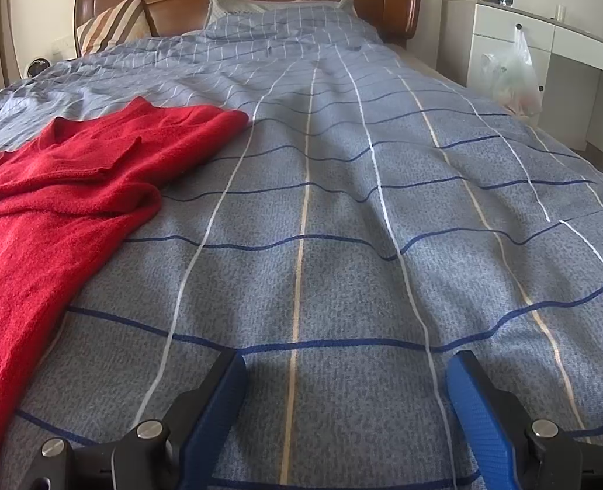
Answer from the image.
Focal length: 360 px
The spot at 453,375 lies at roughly 94 mm from the camera.
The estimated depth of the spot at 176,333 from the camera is 113 mm.
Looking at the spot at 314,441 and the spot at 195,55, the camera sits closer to the spot at 314,441.
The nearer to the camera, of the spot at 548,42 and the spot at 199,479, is the spot at 199,479.
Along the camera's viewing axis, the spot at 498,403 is 72 mm out.
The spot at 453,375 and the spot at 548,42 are 1706 mm apart.
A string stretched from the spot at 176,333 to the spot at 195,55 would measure 1085 mm.
